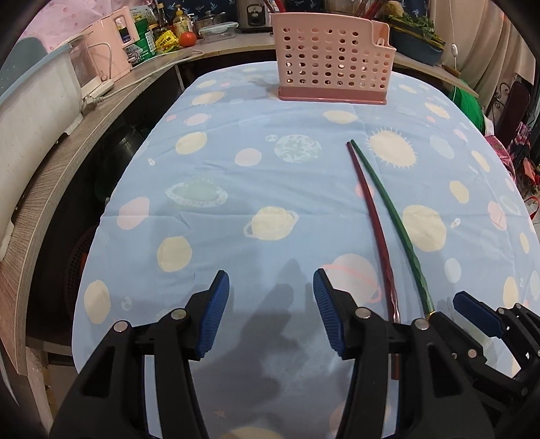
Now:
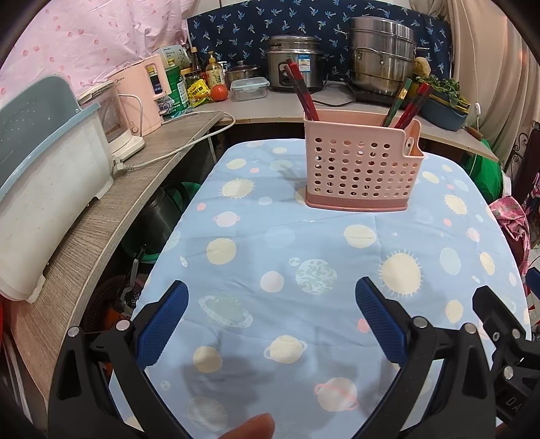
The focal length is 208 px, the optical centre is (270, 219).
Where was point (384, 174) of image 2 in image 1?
[357, 62]
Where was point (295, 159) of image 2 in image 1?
[266, 73]
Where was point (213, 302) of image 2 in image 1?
[182, 188]
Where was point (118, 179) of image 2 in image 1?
[87, 115]
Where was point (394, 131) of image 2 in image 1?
[361, 20]
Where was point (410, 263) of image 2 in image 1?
[400, 141]
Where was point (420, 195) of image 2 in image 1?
[399, 98]
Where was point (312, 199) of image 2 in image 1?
[285, 93]
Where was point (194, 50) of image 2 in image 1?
[161, 6]
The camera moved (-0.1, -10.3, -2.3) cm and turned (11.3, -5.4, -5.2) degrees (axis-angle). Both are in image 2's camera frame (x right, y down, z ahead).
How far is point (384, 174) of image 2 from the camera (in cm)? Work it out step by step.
In image 1: (357, 62)
Lens distortion: too large to triangulate
Depth by eye ≈ 26.3 cm
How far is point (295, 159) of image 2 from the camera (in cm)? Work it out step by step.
In image 1: (266, 73)
Lens distortion: too large to triangulate
Depth by eye ≈ 44.0 cm
